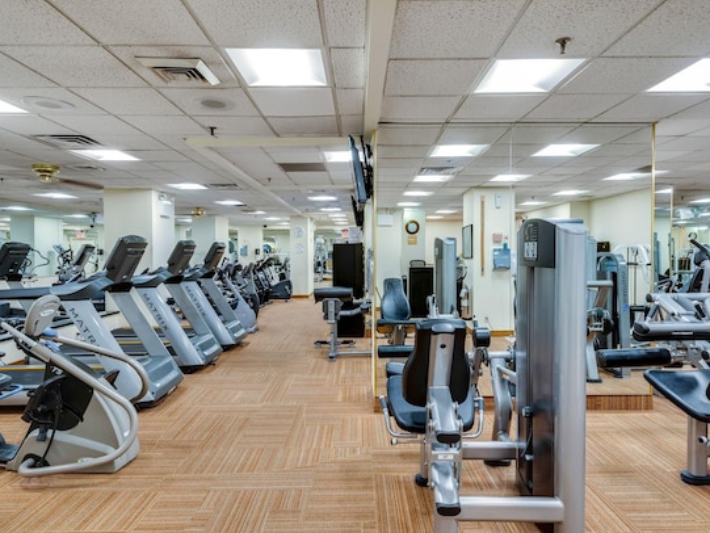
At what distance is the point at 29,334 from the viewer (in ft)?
9.06

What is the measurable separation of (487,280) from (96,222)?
11.7 metres

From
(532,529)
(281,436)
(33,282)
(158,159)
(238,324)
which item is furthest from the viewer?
(33,282)

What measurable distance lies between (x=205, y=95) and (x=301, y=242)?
9.92 metres

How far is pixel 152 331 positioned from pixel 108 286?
3.27ft

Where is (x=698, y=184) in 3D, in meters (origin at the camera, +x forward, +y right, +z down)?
(7.72, 6.16, -1.47)

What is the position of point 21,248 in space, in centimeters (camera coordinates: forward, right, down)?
(609, -452, -24)

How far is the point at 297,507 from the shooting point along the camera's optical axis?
2506 millimetres

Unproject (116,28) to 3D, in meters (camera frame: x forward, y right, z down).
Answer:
(2.55, -1.37, -1.36)

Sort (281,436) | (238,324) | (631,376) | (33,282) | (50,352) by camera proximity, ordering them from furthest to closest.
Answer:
1. (33,282)
2. (238,324)
3. (631,376)
4. (281,436)
5. (50,352)

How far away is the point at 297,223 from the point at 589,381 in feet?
34.0

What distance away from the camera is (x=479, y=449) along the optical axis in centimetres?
250

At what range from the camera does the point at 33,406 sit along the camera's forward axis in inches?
113

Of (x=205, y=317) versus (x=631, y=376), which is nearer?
(x=631, y=376)

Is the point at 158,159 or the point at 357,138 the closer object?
the point at 357,138

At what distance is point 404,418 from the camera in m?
2.33

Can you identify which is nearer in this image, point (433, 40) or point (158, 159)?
point (433, 40)

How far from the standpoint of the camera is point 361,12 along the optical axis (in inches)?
93.0

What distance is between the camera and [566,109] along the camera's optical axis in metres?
3.91

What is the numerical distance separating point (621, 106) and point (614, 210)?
3139 mm

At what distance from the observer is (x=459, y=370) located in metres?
2.17

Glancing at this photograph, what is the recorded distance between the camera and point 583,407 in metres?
1.89

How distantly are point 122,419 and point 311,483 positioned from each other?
1.39m
